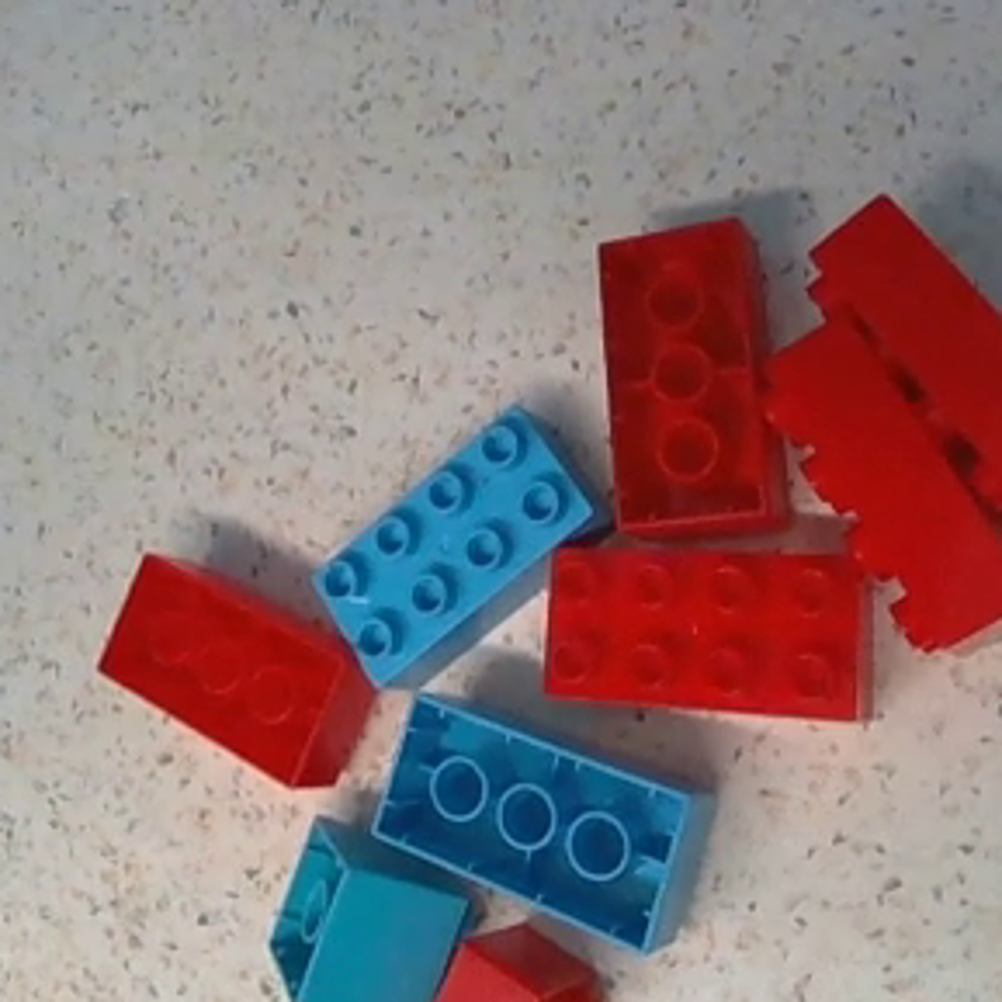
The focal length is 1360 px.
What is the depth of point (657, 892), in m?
0.270
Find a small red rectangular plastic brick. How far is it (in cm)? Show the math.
Pixel: (653, 625)
Endpoints: (550, 622), (869, 639)
Size in the image = sqrt((869 - 550)^2 + (639 - 622)^2) = 319 px
Physical size: about 6.4 cm
Depth = focal length * physical size / size in the image = 1360 * 6.4 / 319 = 27.3 cm
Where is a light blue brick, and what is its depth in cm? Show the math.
Pixel: (445, 563)
Endpoints: (354, 643), (564, 462)
Size in the image = sqrt((564 - 354)^2 + (643 - 462)^2) = 277 px
Physical size: about 6.2 cm
Depth = focal length * physical size / size in the image = 1360 * 6.2 / 277 = 30.4 cm
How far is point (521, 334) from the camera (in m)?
0.327
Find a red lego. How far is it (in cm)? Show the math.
Pixel: (702, 469)
Endpoints: (676, 231), (706, 535)
Size in the image = sqrt((706 - 676)^2 + (535 - 231)^2) = 305 px
Physical size: about 6.5 cm
Depth = focal length * physical size / size in the image = 1360 * 6.5 / 305 = 29.0 cm
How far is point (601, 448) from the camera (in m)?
0.311
